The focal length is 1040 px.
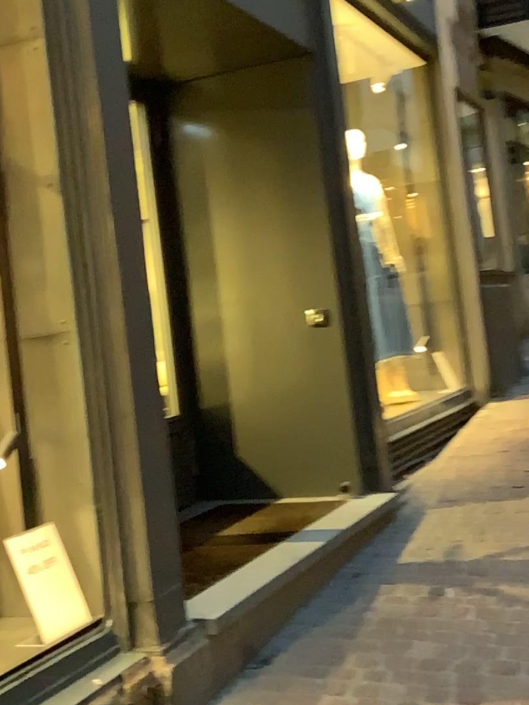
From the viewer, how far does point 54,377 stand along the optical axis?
10.3 ft

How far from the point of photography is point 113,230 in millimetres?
3090

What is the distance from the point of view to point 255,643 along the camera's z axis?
3.57 metres

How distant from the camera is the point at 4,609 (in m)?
3.24

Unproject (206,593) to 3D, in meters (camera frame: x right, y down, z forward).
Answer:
(-0.20, 0.82, 3.65)

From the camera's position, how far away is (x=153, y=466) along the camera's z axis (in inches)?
126

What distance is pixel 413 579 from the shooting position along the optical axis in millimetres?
4036

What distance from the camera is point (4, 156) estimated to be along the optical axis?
3159 mm

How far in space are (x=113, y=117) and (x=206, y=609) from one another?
5.37 feet

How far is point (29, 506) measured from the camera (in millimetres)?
3201

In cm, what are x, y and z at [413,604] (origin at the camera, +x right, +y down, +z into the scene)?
(52, 89, 378)

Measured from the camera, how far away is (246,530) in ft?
14.5

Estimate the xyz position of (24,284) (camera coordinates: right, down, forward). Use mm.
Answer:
(-729, -206, 3158)
